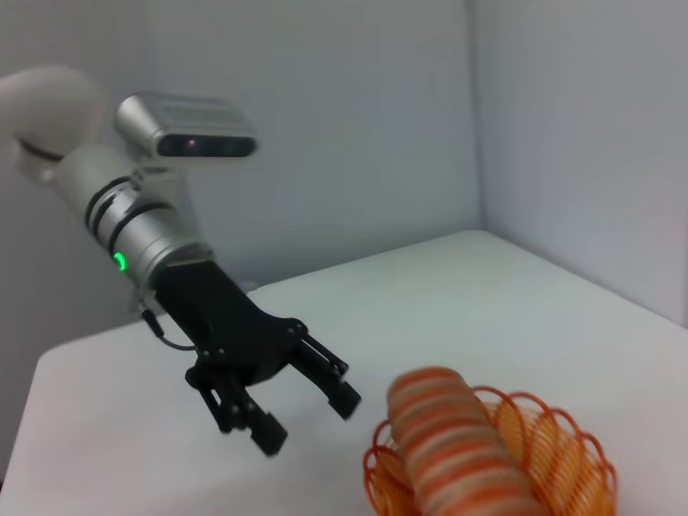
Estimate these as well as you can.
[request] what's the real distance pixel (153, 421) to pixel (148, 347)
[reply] 17.0cm
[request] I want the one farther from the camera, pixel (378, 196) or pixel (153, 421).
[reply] pixel (378, 196)
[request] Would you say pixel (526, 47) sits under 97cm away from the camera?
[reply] yep
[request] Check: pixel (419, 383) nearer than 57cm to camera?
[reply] yep
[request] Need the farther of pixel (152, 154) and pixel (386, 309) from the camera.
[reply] pixel (386, 309)
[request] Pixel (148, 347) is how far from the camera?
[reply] 74.9cm
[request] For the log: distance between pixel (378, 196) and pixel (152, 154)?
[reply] 49.9cm
